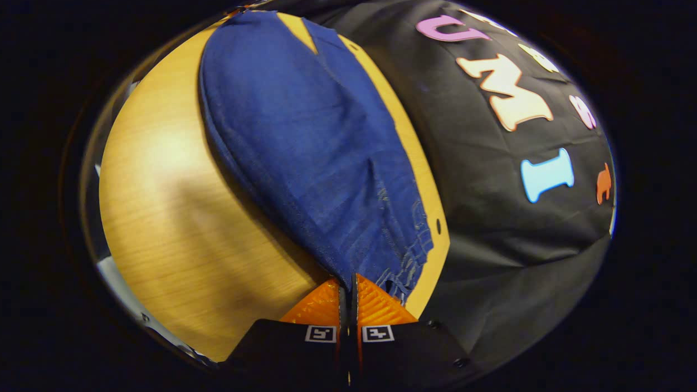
How far is the black booth cloth seen at (495, 219) from where the picture was taken?
1) 23.9 centimeters 2) 50.3 centimeters

2)

How far into the scene is the spot at pixel (472, 293), counting from the camera?
1) 50.1 centimeters 2) 27.6 centimeters

1)

In this image, is the spot at pixel (388, 74) over 100 centimeters away from the camera?
1) Yes 2) No

2)

